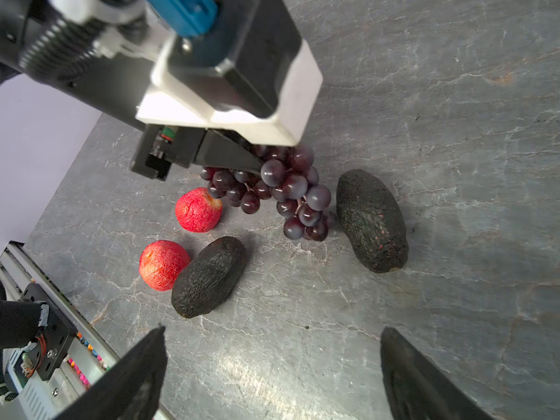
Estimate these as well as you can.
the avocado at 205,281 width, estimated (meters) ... 0.053
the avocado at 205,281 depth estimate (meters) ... 0.248
